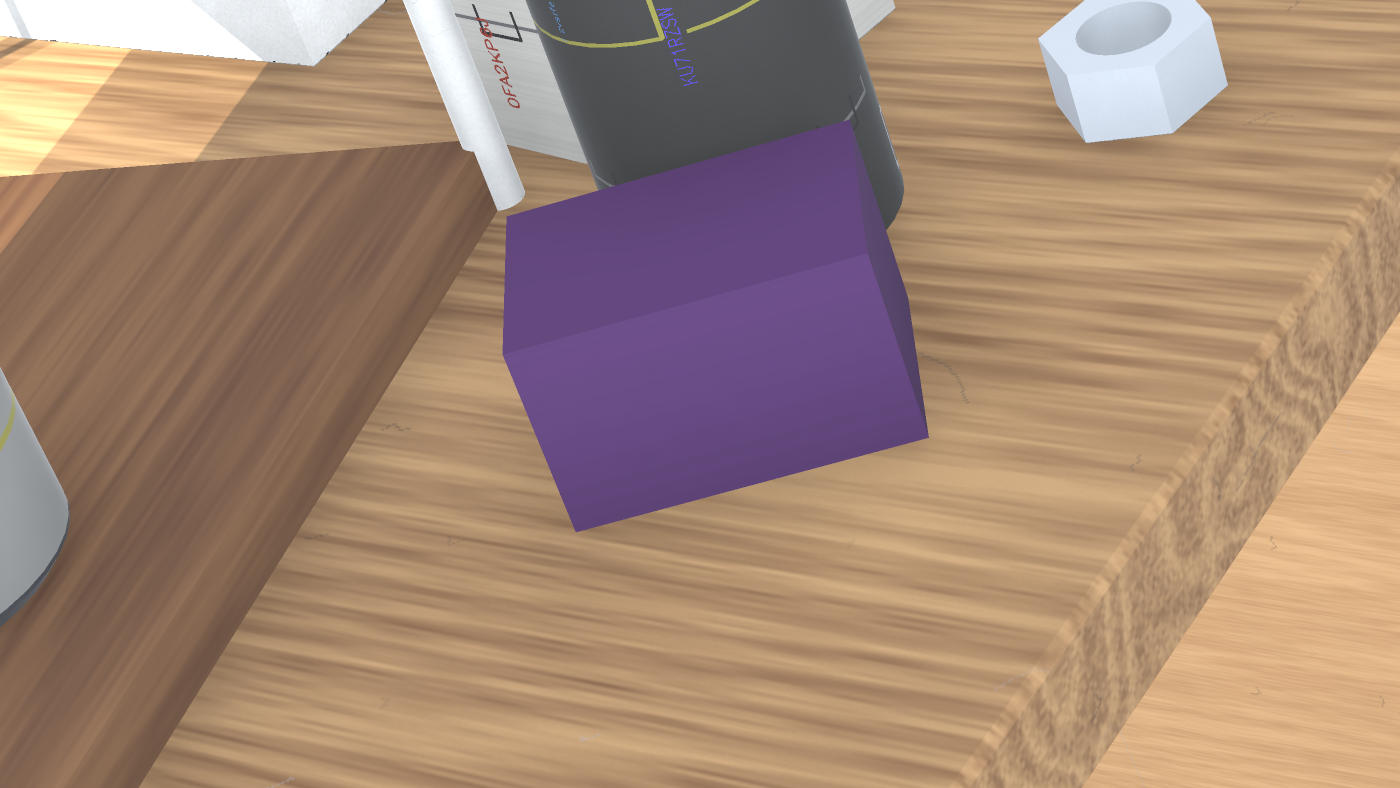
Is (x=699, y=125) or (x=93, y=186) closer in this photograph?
(x=699, y=125)

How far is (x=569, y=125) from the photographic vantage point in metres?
0.771

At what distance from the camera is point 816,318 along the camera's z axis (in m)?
0.639

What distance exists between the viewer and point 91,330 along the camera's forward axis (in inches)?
29.60

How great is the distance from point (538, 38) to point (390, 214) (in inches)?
1.98

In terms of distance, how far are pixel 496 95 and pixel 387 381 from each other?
0.088 metres

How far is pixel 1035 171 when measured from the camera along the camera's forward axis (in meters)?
0.719

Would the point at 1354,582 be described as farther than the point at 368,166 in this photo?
Yes

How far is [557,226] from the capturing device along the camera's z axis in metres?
0.673

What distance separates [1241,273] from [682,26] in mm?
117

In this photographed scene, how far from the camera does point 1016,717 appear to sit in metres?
0.587

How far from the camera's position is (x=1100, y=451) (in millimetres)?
636

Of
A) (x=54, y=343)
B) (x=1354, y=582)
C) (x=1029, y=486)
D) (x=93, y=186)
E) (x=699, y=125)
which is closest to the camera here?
(x=1029, y=486)

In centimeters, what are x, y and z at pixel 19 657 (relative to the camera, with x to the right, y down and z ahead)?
(-12.9, 5.0, 65.9)

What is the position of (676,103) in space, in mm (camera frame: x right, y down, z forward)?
(-5, -56, 674)

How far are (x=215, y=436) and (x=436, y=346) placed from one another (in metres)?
0.057

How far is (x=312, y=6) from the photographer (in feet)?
2.800
